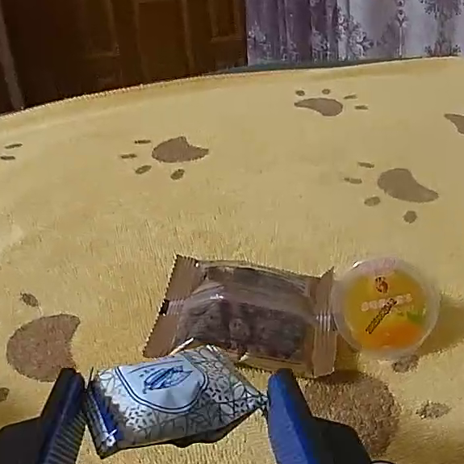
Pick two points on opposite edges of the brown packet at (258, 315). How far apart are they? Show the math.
True span: about 8.1 cm
Endpoints: (160, 304), (334, 324)
Span in the image = sqrt((334 - 160)^2 + (324 - 304)^2) = 175 px
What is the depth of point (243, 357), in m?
0.201
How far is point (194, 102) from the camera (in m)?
0.436
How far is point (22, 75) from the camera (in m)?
1.578
